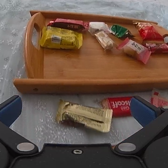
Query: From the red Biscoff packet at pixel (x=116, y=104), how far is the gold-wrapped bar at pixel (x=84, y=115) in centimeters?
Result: Straight line: 5.6 cm.
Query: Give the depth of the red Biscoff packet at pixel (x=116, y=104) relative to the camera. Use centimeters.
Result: 25.6 cm, roughly.
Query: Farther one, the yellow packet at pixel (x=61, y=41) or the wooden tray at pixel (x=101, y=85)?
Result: It would be the yellow packet.
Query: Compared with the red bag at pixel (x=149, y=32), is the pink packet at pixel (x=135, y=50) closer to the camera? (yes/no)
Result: Yes
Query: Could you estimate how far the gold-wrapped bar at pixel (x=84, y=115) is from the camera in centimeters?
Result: The depth is 22.9 cm.
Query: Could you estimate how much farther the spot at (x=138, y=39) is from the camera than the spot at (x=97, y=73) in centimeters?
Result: The spot at (x=138, y=39) sits 11.0 cm further back.
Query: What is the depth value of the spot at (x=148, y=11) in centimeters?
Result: It's about 55.9 cm away.
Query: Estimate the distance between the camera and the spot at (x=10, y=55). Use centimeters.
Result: Roughly 29.6 cm.
